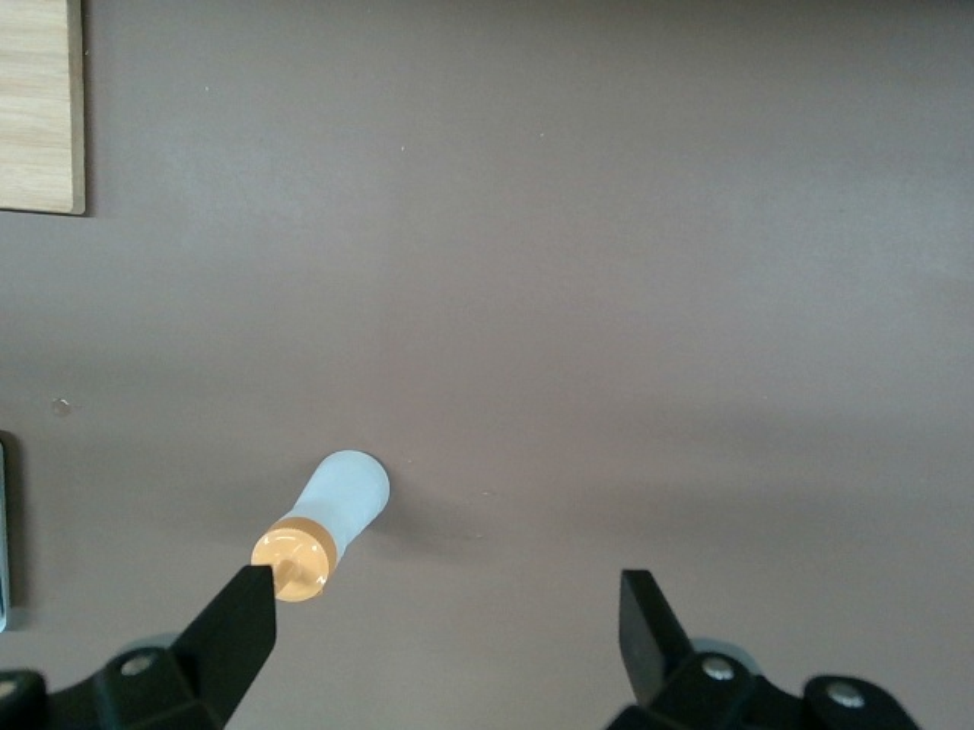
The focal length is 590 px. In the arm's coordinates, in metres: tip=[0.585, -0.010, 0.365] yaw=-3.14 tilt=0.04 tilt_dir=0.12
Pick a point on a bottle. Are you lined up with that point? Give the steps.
Bottle: at (346, 493)
Going straight down, the gripper lands at: (490, 385)
Gap right in the picture ≈ -0.111 m
Gap up in the picture ≈ -0.073 m
Picture right, in the arm's axes = (cos(yaw), sin(yaw)) = (cos(-3.14), sin(-3.14)) = (-1.000, -0.002)
Picture up, in the arm's axes = (-sin(yaw), cos(yaw)) = (0.002, -1.000)
Move = gap right * picture right + gap up * picture up = -0.111 * (-1.000, -0.002) + (-0.073) * (0.002, -1.000) = (0.111, 0.073) m
New position = tip + move = (0.585, -0.010) + (0.111, 0.073) = (0.696, 0.063) m
Length of the move = sqrt(0.111^2 + 0.073^2) = 0.133 m
Lined up (within 0.02 m)? 0.133 >= 0.02, so no
